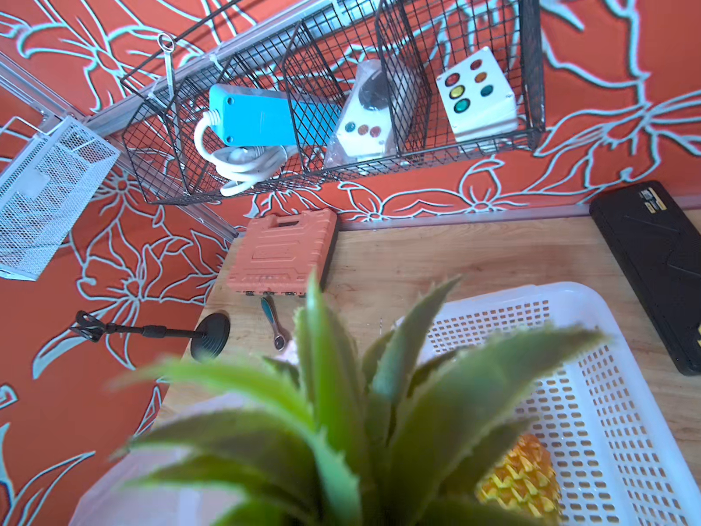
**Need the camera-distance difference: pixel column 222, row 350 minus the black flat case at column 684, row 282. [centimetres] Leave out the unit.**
38.5

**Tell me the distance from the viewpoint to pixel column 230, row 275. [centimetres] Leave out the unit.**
74.7

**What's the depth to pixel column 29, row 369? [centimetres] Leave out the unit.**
60.4

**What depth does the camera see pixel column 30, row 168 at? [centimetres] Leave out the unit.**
49.2

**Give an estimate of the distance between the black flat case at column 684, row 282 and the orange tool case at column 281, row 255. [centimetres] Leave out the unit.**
67.4

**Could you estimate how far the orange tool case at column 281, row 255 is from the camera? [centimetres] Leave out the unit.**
69.1

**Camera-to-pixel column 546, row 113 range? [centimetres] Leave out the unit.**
37.4

